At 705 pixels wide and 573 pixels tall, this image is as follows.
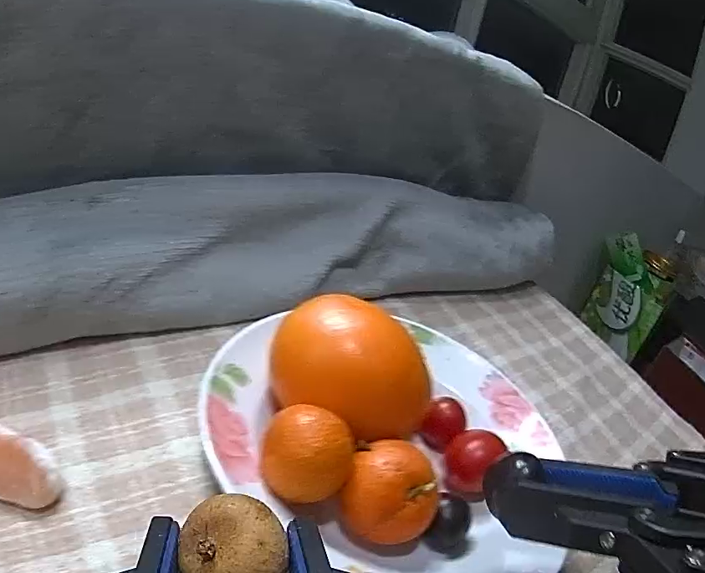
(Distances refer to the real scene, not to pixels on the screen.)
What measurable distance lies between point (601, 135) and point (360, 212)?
1.388 feet

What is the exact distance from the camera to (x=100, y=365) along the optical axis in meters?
0.24

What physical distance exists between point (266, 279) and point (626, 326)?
0.66m

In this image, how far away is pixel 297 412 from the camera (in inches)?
7.21

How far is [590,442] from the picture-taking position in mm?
318

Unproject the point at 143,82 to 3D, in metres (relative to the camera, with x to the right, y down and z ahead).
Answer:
(-0.107, -0.119, 0.254)

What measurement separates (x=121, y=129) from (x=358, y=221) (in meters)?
0.17

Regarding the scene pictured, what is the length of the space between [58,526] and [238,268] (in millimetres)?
182

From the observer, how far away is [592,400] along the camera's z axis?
0.37 m

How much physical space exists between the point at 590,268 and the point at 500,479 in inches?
26.92

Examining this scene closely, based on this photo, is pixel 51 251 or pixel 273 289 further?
pixel 273 289

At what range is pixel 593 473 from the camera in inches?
6.36

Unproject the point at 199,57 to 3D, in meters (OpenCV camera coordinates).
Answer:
(-0.078, -0.135, 0.267)

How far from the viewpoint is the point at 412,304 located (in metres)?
0.39

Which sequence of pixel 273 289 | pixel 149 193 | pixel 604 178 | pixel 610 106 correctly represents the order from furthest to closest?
1. pixel 610 106
2. pixel 604 178
3. pixel 273 289
4. pixel 149 193

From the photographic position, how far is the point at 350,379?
7.85 inches

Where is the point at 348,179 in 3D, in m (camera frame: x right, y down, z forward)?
(-0.001, -0.076, 0.361)

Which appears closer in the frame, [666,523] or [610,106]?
[666,523]

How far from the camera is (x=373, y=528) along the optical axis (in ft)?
0.59

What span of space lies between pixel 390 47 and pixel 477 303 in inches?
8.62

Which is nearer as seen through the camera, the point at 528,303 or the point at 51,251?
the point at 51,251

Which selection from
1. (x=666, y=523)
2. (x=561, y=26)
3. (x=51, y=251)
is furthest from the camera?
(x=561, y=26)

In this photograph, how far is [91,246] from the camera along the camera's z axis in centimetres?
23.9
